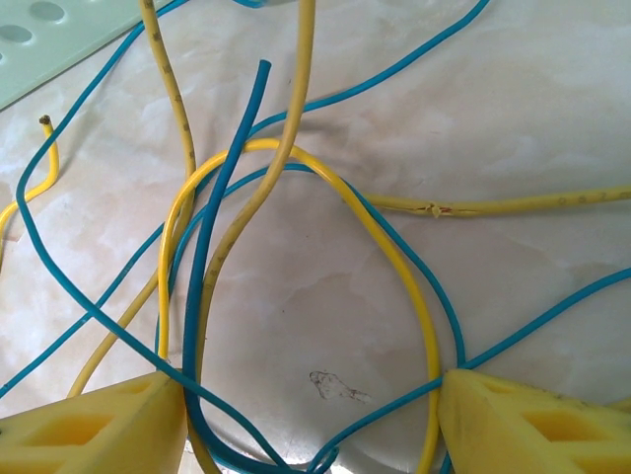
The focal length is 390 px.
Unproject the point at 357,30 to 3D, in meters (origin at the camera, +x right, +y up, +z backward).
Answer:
(0.012, 0.059, -0.107)

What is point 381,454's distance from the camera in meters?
0.098

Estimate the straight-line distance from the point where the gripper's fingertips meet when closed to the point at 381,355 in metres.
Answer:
0.018

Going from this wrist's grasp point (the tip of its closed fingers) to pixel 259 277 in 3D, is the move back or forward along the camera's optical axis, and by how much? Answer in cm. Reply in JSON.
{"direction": "forward", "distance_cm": 2.0}

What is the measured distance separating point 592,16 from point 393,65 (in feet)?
0.149

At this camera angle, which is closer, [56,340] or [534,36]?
[534,36]

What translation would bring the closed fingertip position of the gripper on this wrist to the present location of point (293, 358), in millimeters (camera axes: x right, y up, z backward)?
(-7, 3, -15)

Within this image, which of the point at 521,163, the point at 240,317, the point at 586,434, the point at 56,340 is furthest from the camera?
the point at 56,340

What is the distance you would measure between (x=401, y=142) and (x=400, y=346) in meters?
0.052

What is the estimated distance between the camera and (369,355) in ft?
0.331

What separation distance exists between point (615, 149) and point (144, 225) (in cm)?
13.2

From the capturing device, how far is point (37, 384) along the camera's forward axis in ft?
0.466

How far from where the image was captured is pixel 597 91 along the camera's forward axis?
8.7 centimetres

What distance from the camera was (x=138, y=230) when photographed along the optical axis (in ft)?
0.426

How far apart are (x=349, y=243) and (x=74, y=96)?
121mm

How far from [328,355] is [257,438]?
1.25 inches

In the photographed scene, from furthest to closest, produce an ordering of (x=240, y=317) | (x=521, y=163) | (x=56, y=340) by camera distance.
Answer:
(x=56, y=340) → (x=240, y=317) → (x=521, y=163)

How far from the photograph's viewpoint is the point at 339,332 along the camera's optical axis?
0.104 metres

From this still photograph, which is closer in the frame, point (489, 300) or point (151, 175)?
point (489, 300)

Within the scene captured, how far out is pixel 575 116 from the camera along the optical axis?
88mm

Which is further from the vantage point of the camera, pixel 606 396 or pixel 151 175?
pixel 151 175

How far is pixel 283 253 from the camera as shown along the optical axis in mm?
111

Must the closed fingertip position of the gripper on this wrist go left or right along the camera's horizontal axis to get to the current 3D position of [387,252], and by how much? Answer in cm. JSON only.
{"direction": "right", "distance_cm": 1.8}

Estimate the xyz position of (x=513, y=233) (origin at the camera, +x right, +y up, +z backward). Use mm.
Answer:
(47, 2, -91)

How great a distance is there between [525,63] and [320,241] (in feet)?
0.219

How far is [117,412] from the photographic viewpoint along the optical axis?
7.0 cm

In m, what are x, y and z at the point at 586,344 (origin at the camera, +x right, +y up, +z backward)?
(0.060, -0.023, -0.085)
